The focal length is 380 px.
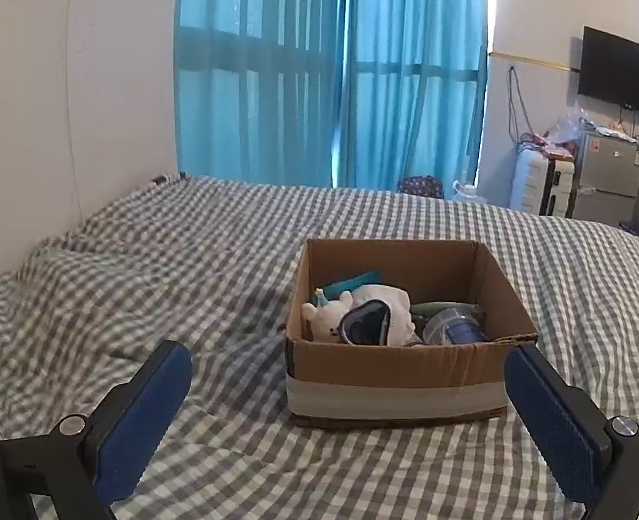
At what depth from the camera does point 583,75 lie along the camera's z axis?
161.1cm

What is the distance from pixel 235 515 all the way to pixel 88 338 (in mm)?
272

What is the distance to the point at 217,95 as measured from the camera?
1.106 m

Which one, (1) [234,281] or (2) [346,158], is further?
(2) [346,158]

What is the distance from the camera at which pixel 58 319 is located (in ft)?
1.283

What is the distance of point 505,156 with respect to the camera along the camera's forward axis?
2.067 meters

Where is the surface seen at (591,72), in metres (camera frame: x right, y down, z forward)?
(1.560, -1.068, 1.579)

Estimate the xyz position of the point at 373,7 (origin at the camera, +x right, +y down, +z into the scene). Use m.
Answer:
(0.313, -1.571, 1.980)

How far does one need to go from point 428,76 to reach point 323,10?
31.17 inches

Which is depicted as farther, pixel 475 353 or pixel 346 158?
pixel 346 158

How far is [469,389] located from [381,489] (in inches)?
4.51

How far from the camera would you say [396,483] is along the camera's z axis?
26.6cm

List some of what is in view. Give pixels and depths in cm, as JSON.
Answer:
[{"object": "grey checked bedspread", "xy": [239, 494], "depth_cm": 25.5}, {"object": "open cardboard box", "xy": [399, 376], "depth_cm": 29.1}, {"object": "white plush toy", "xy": [327, 320], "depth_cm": 36.5}]

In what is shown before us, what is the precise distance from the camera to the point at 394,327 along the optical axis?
357 mm

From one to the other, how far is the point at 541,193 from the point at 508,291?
1.686 m

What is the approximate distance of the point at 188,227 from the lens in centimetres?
66.5

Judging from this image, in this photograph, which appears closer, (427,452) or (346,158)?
(427,452)

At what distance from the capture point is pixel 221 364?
382mm
